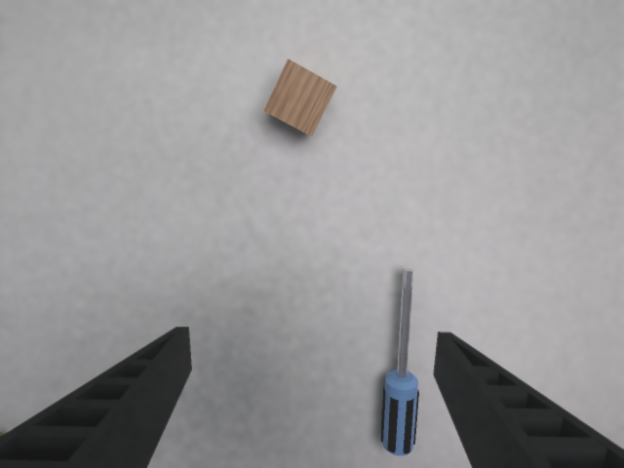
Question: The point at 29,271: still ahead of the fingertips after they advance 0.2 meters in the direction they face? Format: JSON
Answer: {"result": false}

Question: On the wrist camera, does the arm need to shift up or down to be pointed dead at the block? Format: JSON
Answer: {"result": "up"}

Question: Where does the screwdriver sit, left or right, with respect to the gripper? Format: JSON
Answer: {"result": "right"}

